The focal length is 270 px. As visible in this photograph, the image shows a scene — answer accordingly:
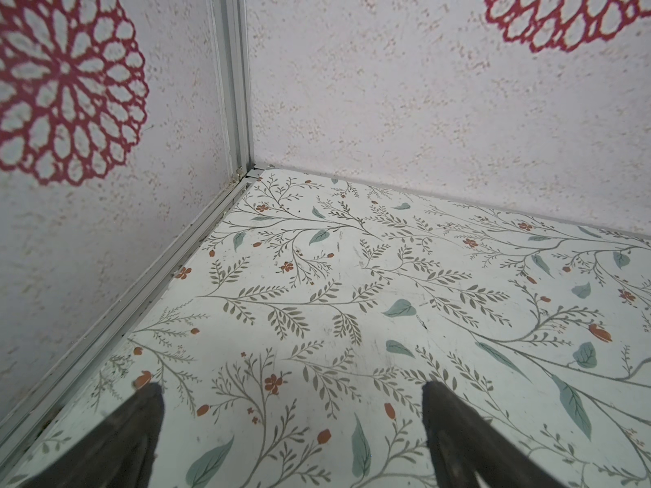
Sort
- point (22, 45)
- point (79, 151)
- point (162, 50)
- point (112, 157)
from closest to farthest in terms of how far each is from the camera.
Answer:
point (22, 45)
point (79, 151)
point (112, 157)
point (162, 50)

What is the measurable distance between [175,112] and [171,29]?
0.267 feet

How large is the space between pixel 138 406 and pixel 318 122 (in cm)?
42.7

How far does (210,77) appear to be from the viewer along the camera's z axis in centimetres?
37.0

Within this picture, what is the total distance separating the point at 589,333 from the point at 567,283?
0.059 meters

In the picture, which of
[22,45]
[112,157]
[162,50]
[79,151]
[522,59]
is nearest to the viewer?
[22,45]

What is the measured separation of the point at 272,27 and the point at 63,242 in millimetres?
356

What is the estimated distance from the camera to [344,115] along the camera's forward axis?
0.421m

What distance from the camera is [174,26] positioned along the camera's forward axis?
289mm

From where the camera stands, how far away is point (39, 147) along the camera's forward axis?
18.7 centimetres

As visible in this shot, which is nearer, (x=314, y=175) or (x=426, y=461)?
(x=426, y=461)

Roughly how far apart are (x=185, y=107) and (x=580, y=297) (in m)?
0.487

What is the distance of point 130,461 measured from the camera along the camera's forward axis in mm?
71

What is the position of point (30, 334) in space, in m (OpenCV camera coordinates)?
(-0.254, 0.074, 0.207)

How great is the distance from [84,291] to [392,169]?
1.422 ft

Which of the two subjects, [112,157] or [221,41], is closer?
[112,157]

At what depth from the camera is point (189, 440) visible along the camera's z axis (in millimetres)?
171

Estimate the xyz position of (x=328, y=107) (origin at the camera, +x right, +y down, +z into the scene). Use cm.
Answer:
(0.2, -19.6, 41.8)

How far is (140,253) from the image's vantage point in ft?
1.022

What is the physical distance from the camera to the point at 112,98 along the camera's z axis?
0.778 feet

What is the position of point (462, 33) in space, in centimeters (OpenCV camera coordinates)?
(16.0, -23.3, 34.0)

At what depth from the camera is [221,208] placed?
1.367 ft

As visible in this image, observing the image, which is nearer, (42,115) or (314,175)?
(42,115)
